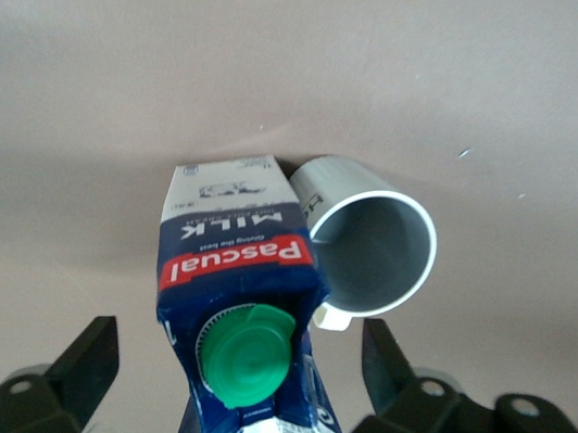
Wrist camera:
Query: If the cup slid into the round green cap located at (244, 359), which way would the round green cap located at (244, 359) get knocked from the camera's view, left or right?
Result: left
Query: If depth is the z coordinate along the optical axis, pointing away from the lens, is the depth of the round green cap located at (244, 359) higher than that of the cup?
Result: no
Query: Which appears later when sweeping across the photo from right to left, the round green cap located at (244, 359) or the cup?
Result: the round green cap
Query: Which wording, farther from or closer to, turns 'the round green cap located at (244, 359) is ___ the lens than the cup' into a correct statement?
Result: closer to
